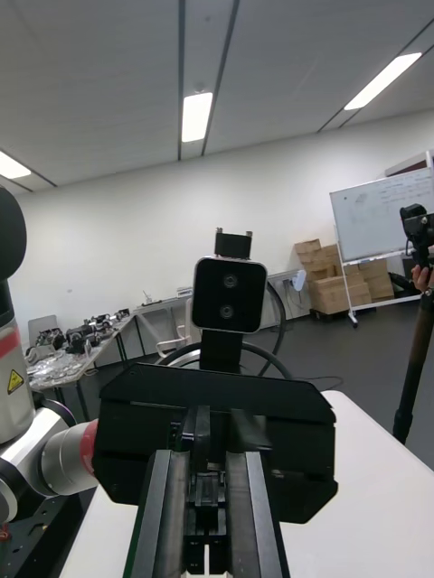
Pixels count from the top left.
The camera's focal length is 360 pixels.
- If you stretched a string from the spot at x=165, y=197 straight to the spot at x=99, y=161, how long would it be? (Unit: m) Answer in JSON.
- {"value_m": 1.07}
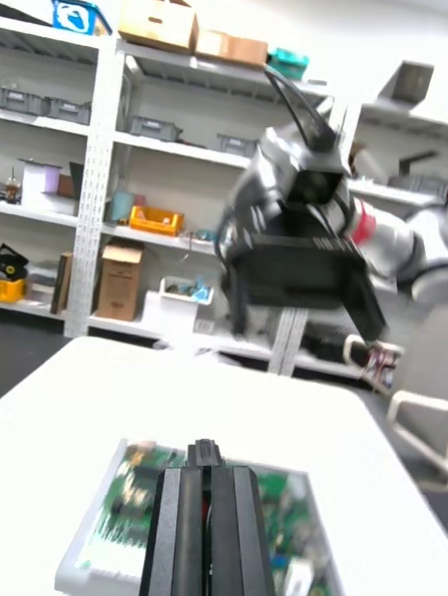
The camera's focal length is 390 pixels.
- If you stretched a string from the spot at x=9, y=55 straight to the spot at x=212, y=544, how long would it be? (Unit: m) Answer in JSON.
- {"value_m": 3.44}
